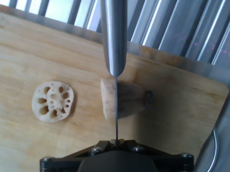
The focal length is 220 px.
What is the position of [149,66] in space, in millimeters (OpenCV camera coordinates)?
(46, -26, 288)

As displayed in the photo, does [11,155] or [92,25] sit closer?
[92,25]

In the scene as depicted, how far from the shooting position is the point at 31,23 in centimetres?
28.2

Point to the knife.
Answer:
(113, 43)

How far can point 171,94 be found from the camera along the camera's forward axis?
294 millimetres

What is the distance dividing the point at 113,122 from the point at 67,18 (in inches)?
6.16

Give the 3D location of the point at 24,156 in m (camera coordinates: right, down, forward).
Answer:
(-0.131, 0.103, 0.320)

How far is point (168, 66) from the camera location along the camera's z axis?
0.947 feet

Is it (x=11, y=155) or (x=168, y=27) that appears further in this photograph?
(x=11, y=155)

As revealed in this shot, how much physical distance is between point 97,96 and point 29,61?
0.333 ft

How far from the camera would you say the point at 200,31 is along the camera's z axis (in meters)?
0.29

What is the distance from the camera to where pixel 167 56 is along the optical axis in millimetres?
300

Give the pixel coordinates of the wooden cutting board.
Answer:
(24, 62)

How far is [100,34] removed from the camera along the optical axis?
0.30 meters

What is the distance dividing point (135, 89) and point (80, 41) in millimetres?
100

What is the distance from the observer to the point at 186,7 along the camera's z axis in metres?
0.29

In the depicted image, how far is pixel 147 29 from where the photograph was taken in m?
0.30

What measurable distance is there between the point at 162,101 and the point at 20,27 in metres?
0.21

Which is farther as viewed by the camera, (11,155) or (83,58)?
(11,155)
